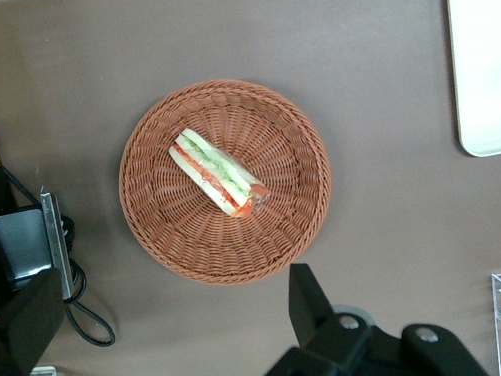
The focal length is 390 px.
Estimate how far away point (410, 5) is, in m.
0.553
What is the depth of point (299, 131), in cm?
53.3
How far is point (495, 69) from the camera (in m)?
0.564
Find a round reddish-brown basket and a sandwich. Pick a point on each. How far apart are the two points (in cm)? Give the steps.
Round reddish-brown basket: pixel (157, 236), depth ≈ 56.5 cm
Sandwich: pixel (217, 173), depth ≈ 49.3 cm
Gap across the image ≈ 13.3 cm
Depth gap = 56.5 - 49.3 = 7.2 cm
Straight-line distance = √(gap across the image² + depth gap²) = √(13.3² + 7.2²) = 15.1 cm
